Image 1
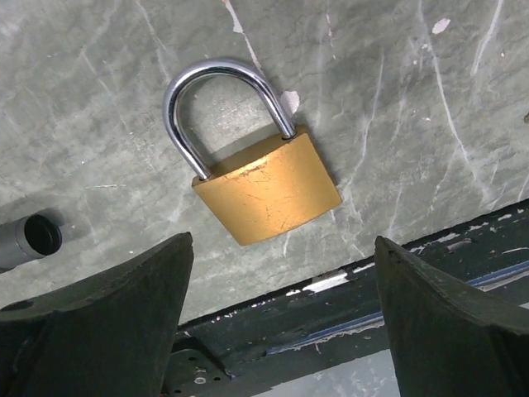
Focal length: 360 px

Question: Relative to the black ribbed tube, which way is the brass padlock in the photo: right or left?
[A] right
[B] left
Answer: A

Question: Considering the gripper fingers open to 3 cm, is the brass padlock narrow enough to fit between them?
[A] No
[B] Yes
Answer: A

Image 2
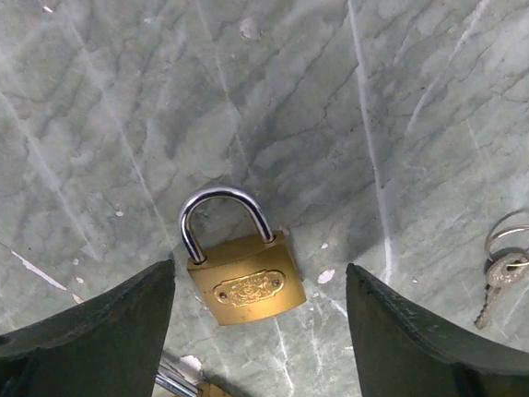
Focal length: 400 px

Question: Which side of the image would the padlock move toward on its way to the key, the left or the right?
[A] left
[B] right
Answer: B

